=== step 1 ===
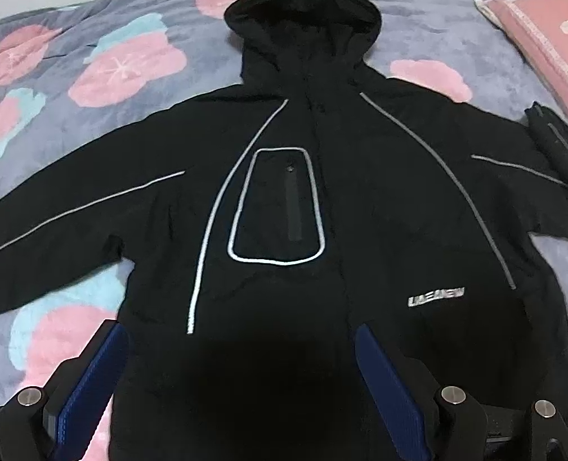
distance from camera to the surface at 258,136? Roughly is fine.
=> 469 millimetres
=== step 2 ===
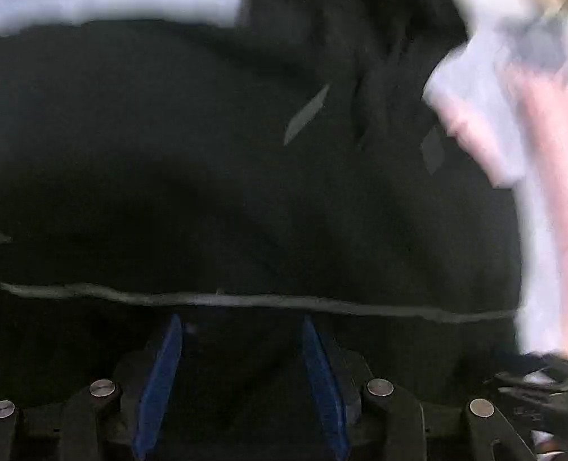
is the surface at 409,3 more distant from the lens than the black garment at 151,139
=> yes
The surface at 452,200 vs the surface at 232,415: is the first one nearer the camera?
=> no
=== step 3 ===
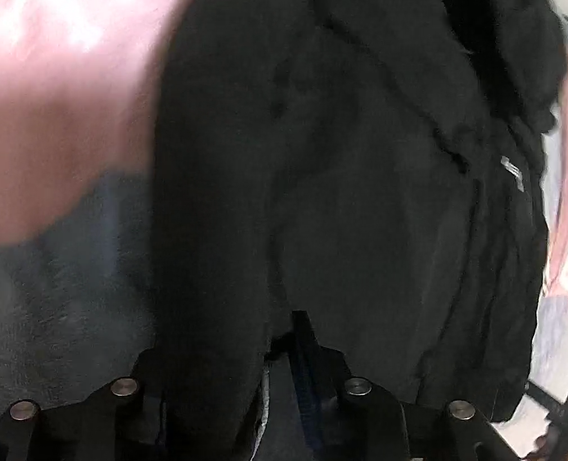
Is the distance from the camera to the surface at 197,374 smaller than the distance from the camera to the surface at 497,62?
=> yes
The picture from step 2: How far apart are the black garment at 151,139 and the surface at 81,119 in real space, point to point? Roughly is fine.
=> 35 millimetres
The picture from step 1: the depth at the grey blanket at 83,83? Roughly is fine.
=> 544 millimetres
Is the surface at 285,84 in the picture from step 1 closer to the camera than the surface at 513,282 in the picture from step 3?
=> no
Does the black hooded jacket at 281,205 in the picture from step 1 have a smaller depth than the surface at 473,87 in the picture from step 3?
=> no
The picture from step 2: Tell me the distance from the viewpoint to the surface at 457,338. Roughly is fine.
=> 232 millimetres
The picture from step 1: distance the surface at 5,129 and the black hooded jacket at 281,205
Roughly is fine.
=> 571 millimetres
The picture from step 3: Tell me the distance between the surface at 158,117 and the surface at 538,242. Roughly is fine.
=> 474 millimetres
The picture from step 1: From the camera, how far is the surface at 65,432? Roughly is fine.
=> 58 millimetres
